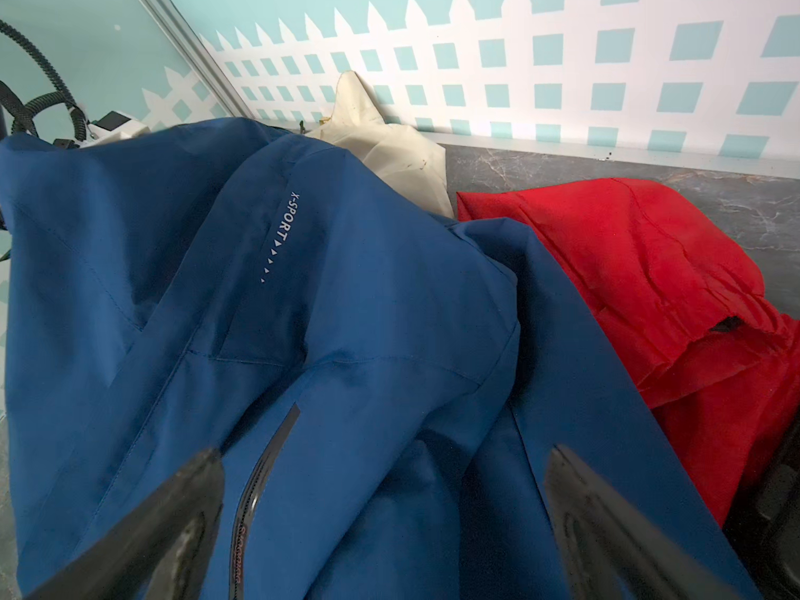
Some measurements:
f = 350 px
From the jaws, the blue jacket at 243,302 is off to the left as seen in the photo.
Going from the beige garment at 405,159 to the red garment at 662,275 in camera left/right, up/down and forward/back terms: 6.5 inches right, 5.1 inches down and 7.2 inches back.
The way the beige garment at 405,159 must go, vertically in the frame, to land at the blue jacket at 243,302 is down.
